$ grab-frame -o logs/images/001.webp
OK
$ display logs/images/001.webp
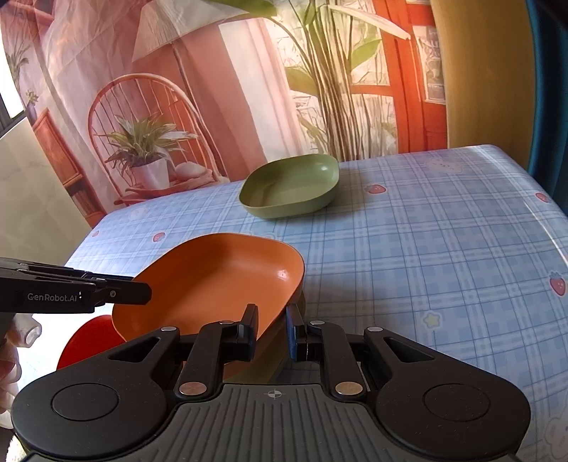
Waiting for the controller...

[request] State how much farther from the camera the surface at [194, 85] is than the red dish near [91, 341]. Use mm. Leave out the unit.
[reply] 242
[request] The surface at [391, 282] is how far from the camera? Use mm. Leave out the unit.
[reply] 231
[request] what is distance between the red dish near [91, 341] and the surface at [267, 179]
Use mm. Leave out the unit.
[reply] 352
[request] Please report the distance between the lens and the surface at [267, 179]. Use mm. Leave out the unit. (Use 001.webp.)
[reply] 431
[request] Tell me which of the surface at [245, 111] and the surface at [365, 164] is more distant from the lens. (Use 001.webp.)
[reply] surface at [245, 111]
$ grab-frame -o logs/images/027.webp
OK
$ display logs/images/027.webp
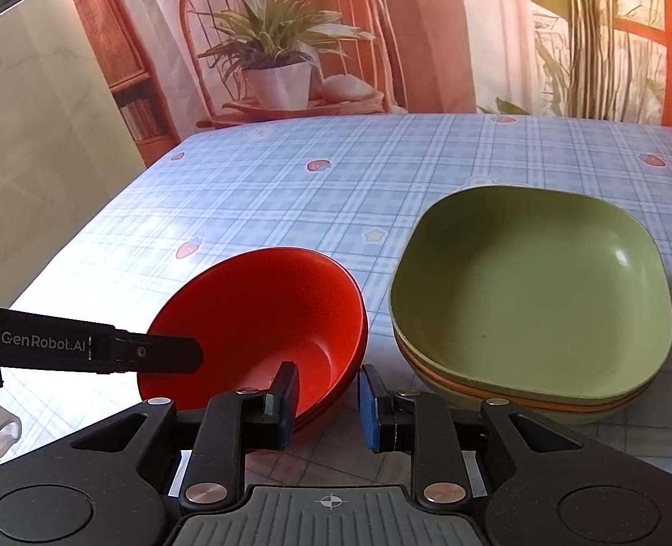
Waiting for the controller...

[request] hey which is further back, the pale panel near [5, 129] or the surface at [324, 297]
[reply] pale panel near [5, 129]
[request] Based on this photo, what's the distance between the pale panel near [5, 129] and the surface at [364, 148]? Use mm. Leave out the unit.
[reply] 1004
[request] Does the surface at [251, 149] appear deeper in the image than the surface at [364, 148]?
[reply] Yes.
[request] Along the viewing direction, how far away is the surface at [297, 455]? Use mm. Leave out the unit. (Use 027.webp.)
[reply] 191
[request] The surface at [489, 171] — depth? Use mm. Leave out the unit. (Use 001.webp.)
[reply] 303
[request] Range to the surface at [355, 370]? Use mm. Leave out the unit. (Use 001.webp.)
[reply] 64
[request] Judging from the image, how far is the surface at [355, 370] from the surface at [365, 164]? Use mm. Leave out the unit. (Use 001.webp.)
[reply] 414
